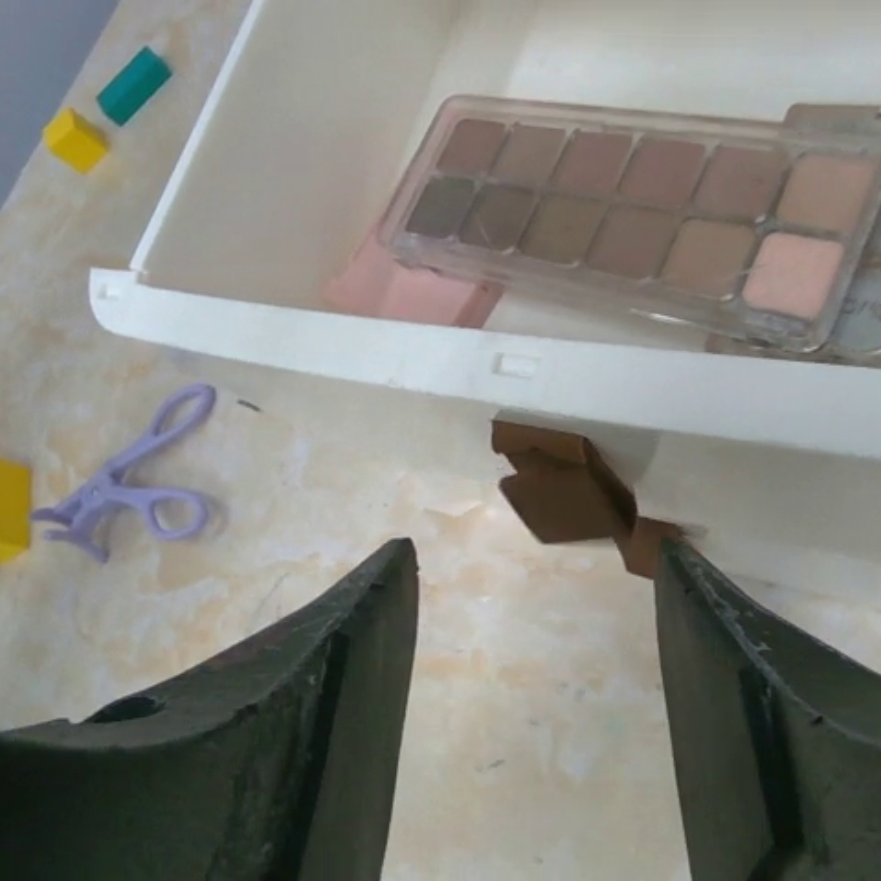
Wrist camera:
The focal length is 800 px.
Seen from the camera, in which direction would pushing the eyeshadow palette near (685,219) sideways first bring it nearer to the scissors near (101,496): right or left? left
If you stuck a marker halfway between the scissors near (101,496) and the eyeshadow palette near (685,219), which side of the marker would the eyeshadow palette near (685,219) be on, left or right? right
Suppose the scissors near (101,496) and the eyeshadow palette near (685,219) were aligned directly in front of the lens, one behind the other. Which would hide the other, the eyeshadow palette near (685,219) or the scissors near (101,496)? the eyeshadow palette
